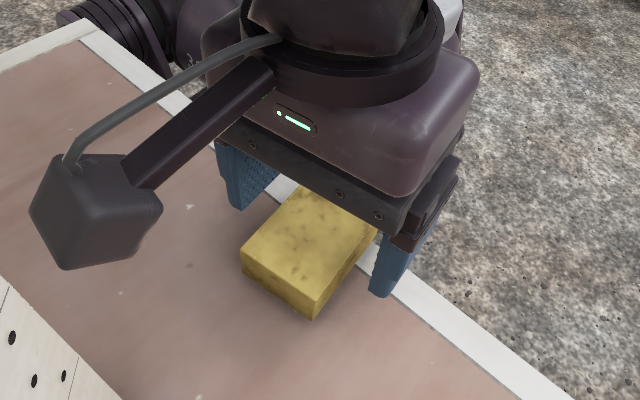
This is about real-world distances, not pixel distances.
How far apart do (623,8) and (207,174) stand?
1984 millimetres

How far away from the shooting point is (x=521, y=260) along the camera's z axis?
1.079 metres

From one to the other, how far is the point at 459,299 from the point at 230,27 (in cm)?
93.5

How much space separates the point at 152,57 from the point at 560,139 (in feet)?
3.650

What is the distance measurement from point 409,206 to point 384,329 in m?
0.111

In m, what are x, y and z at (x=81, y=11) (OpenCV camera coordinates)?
(-0.289, -0.229, 0.583)

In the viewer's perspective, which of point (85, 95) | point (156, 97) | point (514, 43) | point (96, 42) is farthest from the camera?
point (514, 43)

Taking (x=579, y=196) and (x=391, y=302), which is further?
(x=579, y=196)

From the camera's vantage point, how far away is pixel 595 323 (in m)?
1.005

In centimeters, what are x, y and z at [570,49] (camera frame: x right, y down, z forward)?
(82.1, -49.3, 157.4)

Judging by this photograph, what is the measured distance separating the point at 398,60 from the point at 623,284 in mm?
1149

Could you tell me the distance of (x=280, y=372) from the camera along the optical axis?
24.8 centimetres

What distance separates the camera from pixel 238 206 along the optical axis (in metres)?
0.264

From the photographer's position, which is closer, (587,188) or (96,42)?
(96,42)

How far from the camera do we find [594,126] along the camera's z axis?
1364 mm

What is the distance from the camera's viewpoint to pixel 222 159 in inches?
9.37

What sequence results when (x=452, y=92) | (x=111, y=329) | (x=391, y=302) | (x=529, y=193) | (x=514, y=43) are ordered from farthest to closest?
1. (x=514, y=43)
2. (x=529, y=193)
3. (x=391, y=302)
4. (x=111, y=329)
5. (x=452, y=92)

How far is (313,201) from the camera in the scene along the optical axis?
0.911 feet

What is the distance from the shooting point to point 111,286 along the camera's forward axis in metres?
0.266

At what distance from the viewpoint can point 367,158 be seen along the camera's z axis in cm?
16.3

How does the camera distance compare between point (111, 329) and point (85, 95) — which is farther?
point (85, 95)

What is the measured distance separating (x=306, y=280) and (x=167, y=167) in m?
0.128

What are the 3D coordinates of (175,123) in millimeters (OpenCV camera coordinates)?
(-42, -22, 141)
